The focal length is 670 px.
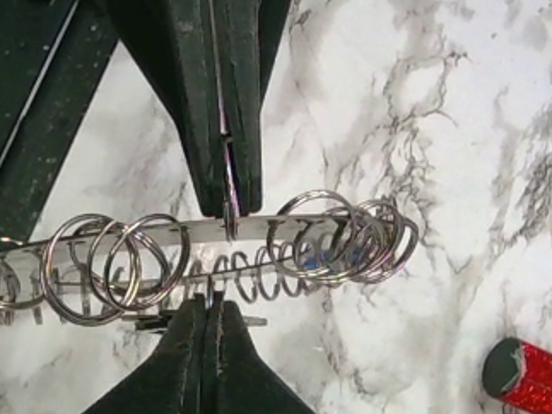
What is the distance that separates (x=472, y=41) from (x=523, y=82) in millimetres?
48

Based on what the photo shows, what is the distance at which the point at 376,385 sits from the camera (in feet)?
1.299

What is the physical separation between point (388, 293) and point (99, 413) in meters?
0.343

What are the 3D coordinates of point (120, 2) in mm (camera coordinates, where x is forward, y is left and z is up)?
(171, 40, 52)

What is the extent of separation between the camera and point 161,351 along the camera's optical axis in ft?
0.366

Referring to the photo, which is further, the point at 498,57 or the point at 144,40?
the point at 498,57

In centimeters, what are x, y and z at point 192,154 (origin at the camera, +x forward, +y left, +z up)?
(14.2, 1.8, 1.1)

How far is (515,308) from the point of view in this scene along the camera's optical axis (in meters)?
0.444

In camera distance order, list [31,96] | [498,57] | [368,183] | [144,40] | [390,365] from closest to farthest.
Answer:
[144,40], [31,96], [390,365], [368,183], [498,57]

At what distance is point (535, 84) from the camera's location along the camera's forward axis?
1.640ft

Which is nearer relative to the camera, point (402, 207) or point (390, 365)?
point (390, 365)

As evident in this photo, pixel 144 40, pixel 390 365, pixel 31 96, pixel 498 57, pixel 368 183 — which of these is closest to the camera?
pixel 144 40

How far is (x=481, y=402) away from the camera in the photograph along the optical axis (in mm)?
417

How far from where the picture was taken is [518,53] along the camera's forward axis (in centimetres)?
50.2

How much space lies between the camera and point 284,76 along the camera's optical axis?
430 mm

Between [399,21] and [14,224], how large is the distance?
0.950 feet

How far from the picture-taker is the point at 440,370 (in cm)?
41.3

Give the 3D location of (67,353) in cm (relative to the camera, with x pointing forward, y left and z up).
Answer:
(34.2, 10.9, -7.6)

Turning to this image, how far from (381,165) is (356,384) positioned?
0.139m

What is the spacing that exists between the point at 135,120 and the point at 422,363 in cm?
22.5

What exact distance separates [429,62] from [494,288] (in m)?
0.159

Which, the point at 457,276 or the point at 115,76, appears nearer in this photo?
the point at 115,76

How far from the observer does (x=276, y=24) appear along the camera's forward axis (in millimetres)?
178
